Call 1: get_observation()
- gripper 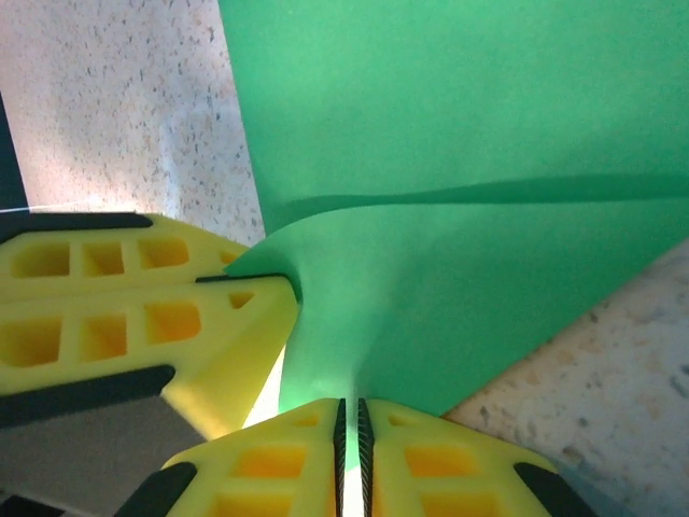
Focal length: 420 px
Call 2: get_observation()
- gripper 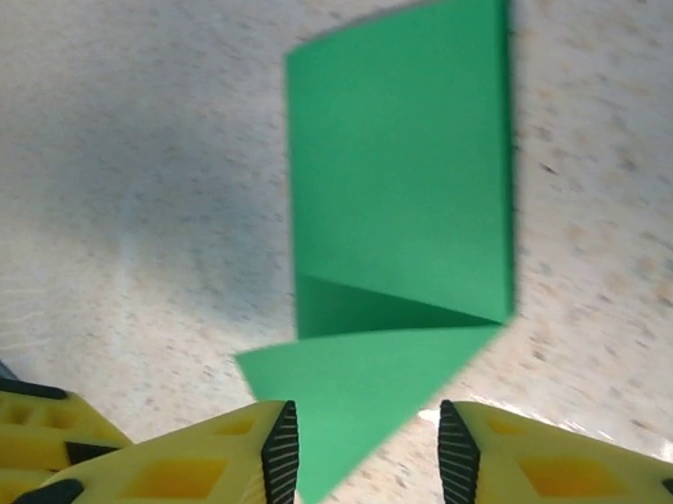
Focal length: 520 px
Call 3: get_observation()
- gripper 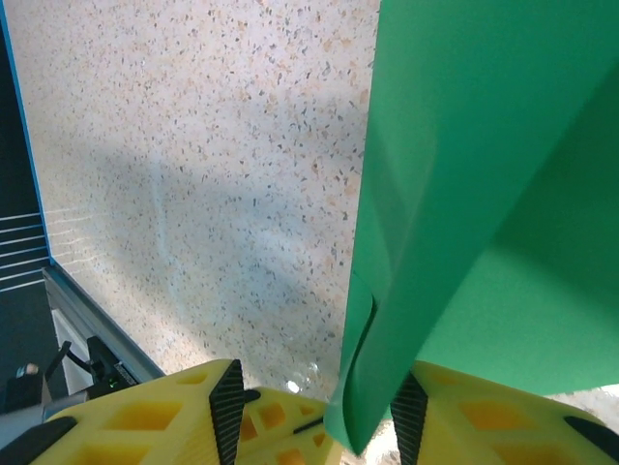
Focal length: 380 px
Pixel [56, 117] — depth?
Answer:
39.5cm
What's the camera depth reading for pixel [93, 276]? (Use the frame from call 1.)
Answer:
9.0cm
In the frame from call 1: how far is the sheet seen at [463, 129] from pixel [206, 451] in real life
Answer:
6.4cm
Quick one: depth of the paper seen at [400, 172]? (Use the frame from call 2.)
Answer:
18.0cm
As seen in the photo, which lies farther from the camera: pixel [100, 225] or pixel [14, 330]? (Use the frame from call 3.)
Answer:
Pixel [14, 330]
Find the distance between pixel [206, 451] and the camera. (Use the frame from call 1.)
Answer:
6.6cm
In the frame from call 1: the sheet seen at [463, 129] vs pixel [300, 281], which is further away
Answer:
Pixel [300, 281]
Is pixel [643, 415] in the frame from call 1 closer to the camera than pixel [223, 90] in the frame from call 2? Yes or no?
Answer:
Yes
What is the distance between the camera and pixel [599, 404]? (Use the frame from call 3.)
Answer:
11.0cm
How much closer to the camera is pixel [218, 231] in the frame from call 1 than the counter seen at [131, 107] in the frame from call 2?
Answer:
18.1cm
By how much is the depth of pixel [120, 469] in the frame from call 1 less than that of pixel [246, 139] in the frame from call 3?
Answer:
11.0cm
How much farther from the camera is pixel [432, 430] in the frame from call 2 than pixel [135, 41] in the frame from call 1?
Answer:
2.7cm
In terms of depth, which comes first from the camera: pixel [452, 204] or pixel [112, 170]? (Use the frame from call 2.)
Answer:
Pixel [452, 204]
